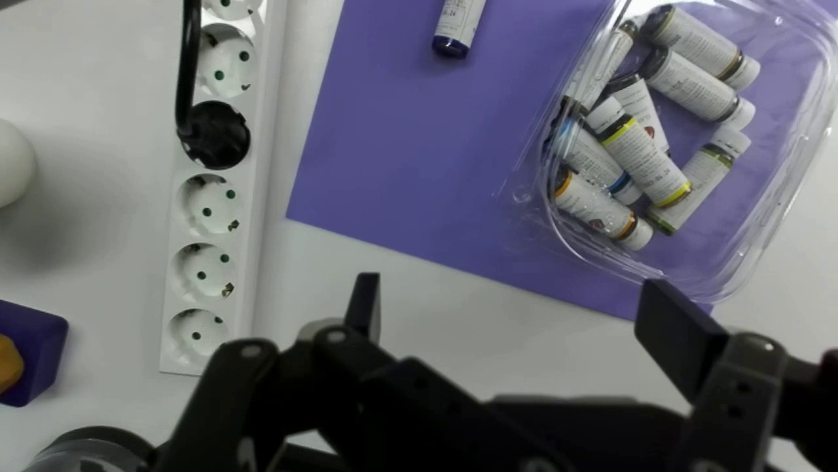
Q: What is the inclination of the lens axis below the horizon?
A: About 78 deg
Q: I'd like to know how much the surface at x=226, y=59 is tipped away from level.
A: About 4 deg
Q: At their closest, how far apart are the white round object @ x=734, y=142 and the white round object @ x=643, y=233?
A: About 65 mm
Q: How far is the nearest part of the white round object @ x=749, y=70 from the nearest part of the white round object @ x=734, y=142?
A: About 26 mm
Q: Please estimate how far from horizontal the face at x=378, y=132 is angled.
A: About 0 deg
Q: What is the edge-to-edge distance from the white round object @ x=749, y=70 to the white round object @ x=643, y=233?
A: About 104 mm
